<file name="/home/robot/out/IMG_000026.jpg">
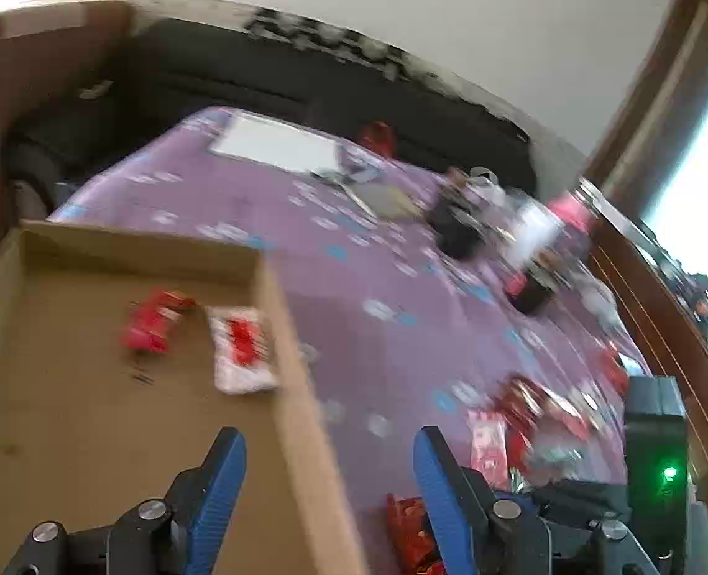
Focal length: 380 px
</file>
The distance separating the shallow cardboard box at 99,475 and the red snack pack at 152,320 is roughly four inches.
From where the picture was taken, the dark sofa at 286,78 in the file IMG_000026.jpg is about fifty-two inches away.
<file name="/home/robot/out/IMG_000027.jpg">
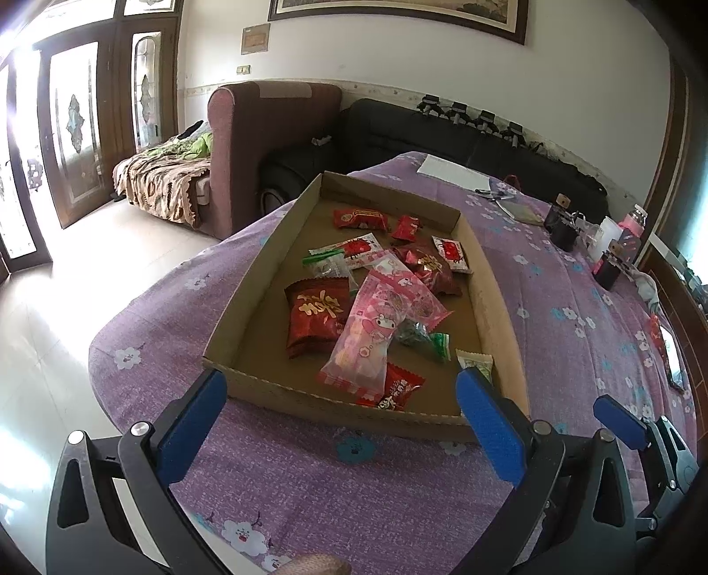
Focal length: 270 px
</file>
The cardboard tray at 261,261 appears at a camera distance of eight inches.
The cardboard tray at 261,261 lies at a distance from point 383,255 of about five inches.
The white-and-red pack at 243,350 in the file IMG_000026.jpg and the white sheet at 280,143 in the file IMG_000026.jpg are seventeen inches apart.
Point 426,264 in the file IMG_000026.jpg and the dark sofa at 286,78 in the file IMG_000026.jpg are forty-eight inches apart.
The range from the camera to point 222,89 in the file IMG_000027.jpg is thirty-four inches.
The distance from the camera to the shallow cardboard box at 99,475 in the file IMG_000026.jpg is six inches.
